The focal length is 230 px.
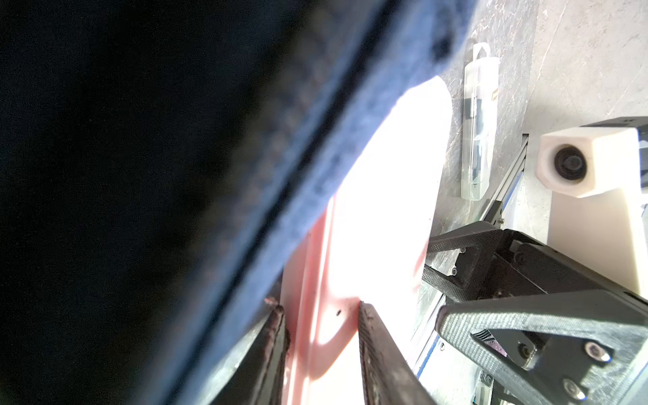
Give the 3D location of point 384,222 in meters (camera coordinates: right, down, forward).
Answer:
(0.027, 0.012, 0.102)

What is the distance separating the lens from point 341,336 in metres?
0.092

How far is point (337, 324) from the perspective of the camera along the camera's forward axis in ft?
0.292

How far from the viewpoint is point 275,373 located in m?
0.074

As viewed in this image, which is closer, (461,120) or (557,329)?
(557,329)

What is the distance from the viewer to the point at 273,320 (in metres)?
0.086

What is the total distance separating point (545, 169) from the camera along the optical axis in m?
0.136

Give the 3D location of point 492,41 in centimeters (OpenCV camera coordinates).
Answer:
(17.7, -14.9, 23.6)

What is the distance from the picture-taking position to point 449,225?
243 mm

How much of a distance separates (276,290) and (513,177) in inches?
21.29

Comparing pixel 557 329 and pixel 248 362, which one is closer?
pixel 248 362

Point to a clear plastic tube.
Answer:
[478, 122]

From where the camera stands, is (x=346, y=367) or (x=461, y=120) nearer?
(x=346, y=367)

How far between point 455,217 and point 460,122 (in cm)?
9.9

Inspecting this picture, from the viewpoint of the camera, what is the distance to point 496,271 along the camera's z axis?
0.548ft

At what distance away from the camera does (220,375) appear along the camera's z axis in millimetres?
87

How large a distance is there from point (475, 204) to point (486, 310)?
23.3 cm

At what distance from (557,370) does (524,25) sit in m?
0.407
